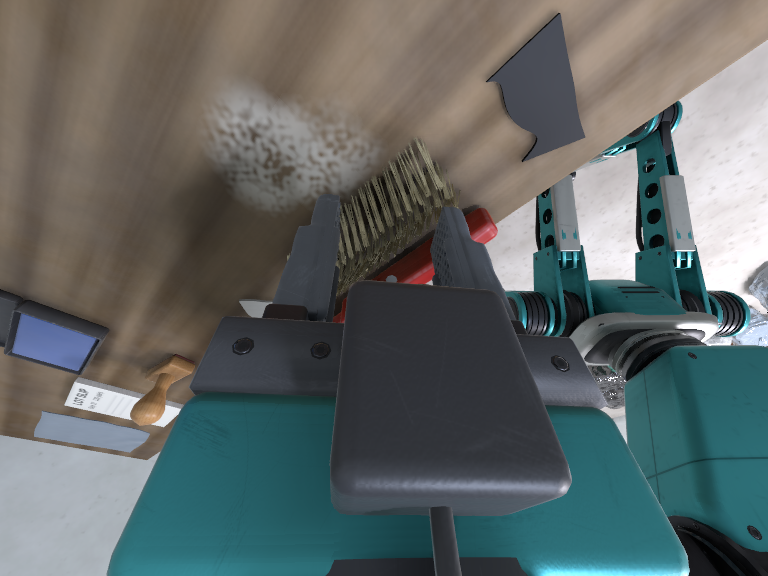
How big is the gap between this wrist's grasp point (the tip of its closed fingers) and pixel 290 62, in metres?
0.108

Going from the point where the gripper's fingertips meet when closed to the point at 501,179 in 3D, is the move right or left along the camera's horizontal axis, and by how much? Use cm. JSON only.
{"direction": "right", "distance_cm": 8.4}

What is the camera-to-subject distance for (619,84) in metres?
0.174

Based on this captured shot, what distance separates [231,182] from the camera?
0.693 feet

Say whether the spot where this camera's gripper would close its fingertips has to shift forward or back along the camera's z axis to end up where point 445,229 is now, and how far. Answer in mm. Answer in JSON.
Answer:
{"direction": "back", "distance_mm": 18}

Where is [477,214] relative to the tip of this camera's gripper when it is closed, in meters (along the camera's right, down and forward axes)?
(0.068, -0.021, 0.063)

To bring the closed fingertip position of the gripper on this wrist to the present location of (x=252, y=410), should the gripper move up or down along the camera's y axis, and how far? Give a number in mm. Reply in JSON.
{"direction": "down", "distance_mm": 58}

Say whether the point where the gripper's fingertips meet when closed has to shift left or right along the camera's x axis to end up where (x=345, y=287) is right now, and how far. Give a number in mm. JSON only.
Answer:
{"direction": "left", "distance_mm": 33}

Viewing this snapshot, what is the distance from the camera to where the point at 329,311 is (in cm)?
11.9

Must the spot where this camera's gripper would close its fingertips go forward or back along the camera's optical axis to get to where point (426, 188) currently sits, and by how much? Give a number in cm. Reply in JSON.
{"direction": "forward", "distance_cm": 2.0}

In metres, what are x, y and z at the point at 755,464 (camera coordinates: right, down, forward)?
(0.341, 0.162, 0.267)

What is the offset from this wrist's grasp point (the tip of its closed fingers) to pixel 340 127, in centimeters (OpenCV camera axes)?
(-3.0, -7.0, 3.3)

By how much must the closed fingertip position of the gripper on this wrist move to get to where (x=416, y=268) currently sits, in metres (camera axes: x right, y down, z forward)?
(0.024, 0.018, 0.081)

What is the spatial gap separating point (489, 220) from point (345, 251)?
11.6cm

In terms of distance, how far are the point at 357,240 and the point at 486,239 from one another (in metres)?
0.094

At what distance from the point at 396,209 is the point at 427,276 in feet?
0.221

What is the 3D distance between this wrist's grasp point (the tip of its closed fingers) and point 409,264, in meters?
0.094

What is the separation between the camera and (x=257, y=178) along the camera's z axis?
21.0cm

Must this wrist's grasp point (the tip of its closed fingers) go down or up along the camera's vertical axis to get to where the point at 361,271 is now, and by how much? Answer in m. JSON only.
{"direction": "down", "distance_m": 0.021}

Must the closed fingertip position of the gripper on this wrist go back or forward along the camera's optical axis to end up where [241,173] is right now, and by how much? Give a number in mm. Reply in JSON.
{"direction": "forward", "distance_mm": 52}
